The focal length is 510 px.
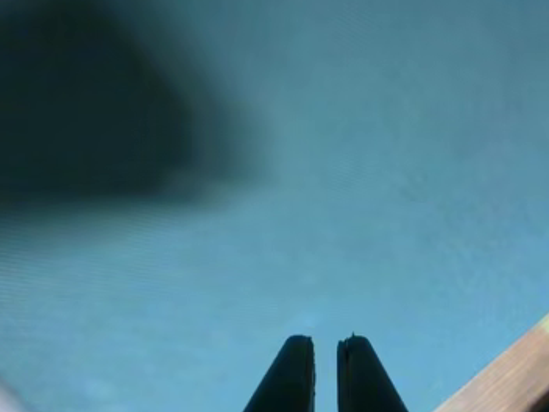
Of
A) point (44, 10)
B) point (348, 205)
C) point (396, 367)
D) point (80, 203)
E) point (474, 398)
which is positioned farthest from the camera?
point (474, 398)

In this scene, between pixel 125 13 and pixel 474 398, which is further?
pixel 474 398

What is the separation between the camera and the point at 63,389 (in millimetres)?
208

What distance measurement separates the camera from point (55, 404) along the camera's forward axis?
21.0cm

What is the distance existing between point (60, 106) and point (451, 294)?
222 millimetres

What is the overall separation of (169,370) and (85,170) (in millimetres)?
94

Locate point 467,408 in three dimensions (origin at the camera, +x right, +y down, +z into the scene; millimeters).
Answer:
(132, 138, 338)

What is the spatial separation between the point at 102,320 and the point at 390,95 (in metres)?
0.148

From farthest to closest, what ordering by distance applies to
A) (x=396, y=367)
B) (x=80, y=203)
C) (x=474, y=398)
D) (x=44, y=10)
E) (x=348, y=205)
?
(x=474, y=398), (x=396, y=367), (x=348, y=205), (x=80, y=203), (x=44, y=10)

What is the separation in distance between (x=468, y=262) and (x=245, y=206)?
148 millimetres

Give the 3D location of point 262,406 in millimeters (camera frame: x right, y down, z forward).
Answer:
(-1, 26, 68)

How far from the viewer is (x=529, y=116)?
26.0cm

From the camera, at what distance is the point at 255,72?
0.618ft

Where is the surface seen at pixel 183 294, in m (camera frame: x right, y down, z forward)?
(-0.036, 0.035, 0.210)

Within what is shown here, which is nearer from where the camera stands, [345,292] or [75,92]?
[75,92]

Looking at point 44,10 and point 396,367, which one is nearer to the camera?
point 44,10

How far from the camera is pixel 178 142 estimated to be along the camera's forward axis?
0.613 ft

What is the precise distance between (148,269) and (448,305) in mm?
175

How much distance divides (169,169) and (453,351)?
0.216 meters

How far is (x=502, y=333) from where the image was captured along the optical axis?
1.068 ft

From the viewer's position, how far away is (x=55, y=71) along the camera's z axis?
0.543ft

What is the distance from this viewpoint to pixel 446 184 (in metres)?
0.250

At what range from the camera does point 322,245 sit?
230 mm
